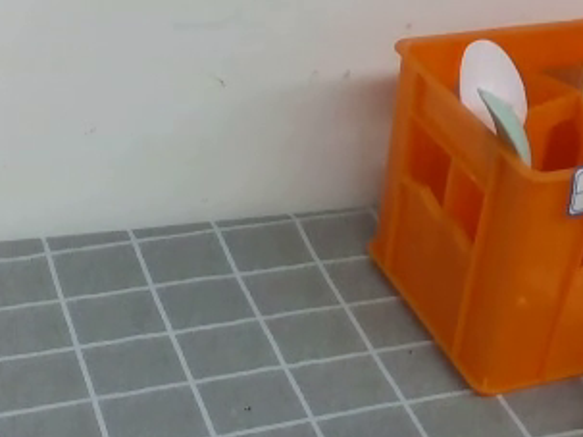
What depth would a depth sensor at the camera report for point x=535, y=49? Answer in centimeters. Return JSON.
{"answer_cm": 64.2}
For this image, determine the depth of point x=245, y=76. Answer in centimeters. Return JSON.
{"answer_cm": 65.9}
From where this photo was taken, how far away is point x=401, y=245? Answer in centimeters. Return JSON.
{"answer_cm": 64.3}
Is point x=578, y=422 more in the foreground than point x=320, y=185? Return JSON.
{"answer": true}
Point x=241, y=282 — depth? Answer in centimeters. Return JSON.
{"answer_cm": 65.4}
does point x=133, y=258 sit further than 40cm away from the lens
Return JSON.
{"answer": true}
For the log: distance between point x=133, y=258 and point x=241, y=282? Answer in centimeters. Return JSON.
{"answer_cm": 6.4}
